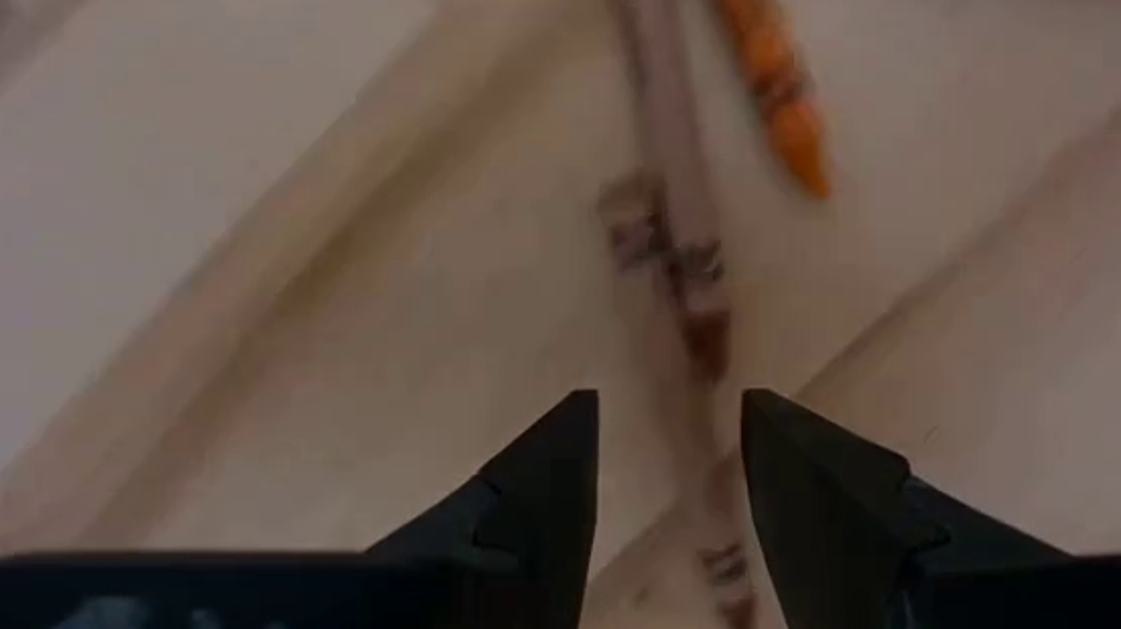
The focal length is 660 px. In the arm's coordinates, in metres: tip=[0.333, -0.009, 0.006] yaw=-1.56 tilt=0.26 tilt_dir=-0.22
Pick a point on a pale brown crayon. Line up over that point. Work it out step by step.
Pale brown crayon: pixel (679, 354)
Spot straight below the gripper: (669, 404)
Error right in the image ~ 0.002 m
Error up in the image ~ 0.010 m
Image right, in the arm's axes = (cos(yaw), sin(yaw)) = (cos(-1.56), sin(-1.56)) = (0.011, -1.000)
Image up, in the arm's axes = (-sin(yaw), cos(yaw)) = (1.000, 0.011)
Move = error right * image right + error up * image up = 0.002 * (0.011, -1.000) + 0.010 * (1.000, 0.011) = (0.010, -0.002) m
New position = tip + move = (0.333, -0.009) + (0.010, -0.002) = (0.343, -0.011) m
Distance to move = sqrt(0.010**2 + (-0.002)**2) = 0.010 m
Lined up to begin with (within 0.02 m)? 0.010 < 0.02, so yes
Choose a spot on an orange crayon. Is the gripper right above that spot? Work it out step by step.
Orange crayon: pixel (766, 61)
Spot straight below the gripper: (669, 404)
Error right in the image ~ 0.016 m
Error up in the image ~ 0.060 m
Image right, in the arm's axes = (cos(yaw), sin(yaw)) = (cos(-1.56), sin(-1.56)) = (0.011, -1.000)
Image up, in the arm's axes = (-sin(yaw), cos(yaw)) = (1.000, 0.011)
Move = error right * image right + error up * image up = 0.016 * (0.011, -1.000) + 0.060 * (1.000, 0.011) = (0.060, -0.015) m
New position = tip + move = (0.333, -0.009) + (0.060, -0.015) = (0.393, -0.024) m
Distance to move = sqrt(0.060**2 + (-0.015)**2) = 0.062 m
Lined up (within 0.02 m)? 0.062 >= 0.02, so no
